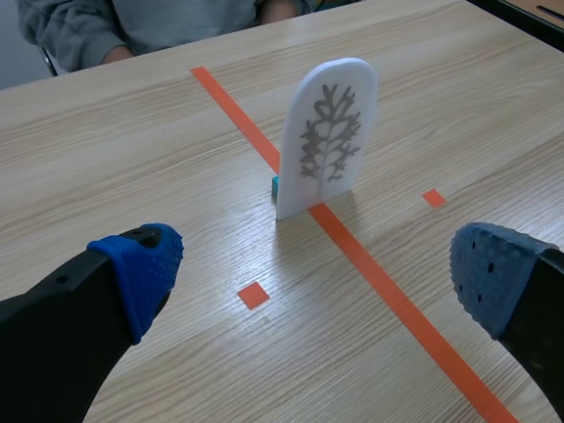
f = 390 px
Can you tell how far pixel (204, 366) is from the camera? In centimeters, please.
28.2 centimeters
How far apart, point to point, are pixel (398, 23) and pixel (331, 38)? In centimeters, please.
12.0 centimeters
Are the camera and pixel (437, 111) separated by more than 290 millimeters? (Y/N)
Y
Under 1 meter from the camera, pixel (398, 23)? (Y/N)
Y
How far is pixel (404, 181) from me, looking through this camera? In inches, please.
15.9 inches
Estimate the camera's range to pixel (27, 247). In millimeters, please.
334 millimeters
